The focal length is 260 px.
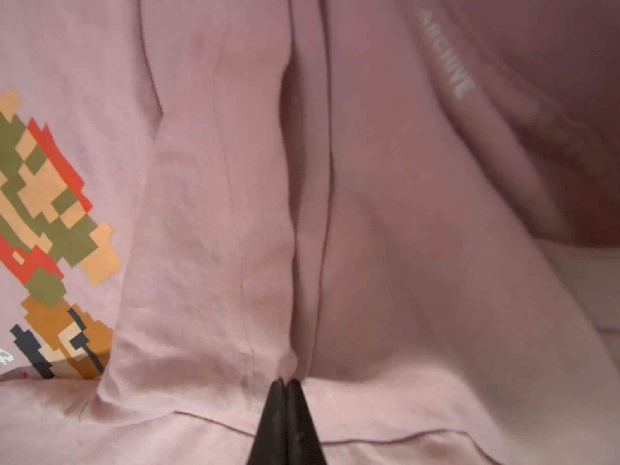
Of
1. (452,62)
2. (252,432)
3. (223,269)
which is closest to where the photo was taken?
(452,62)

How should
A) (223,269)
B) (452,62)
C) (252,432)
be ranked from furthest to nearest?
1. (252,432)
2. (223,269)
3. (452,62)

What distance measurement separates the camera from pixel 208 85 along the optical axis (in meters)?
0.079

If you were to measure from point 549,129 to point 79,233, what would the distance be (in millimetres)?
178

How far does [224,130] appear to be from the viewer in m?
0.081

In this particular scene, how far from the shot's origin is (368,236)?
0.086 meters

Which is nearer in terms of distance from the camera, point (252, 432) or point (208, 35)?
point (208, 35)

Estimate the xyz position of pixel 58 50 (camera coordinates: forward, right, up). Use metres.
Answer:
(0.094, -0.096, 0.065)

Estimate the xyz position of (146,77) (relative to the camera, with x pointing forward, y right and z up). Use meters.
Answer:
(0.090, -0.058, 0.051)

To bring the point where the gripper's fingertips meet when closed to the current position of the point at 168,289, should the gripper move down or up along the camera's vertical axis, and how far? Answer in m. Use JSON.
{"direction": "up", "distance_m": 0.035}

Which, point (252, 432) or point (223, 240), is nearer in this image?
point (223, 240)

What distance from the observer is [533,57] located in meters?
0.071

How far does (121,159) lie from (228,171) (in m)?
0.054

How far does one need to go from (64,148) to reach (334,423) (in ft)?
0.524

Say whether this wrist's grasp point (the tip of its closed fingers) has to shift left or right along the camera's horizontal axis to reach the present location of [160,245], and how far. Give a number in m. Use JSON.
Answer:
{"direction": "left", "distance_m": 0.044}

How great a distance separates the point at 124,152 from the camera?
0.100 m

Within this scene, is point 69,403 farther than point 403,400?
Yes

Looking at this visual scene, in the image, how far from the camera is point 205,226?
89mm

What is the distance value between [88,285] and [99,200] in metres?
0.046

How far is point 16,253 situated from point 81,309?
48 mm

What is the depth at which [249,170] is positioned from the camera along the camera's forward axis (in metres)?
0.082

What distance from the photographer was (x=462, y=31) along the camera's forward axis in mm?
69

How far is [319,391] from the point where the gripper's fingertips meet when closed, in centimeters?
1.7

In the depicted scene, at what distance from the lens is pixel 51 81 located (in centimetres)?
9.8

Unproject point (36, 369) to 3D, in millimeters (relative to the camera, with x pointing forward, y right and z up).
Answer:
(163, -196, -92)

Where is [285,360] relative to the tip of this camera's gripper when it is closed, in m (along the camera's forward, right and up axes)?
(0.001, 0.001, 0.012)
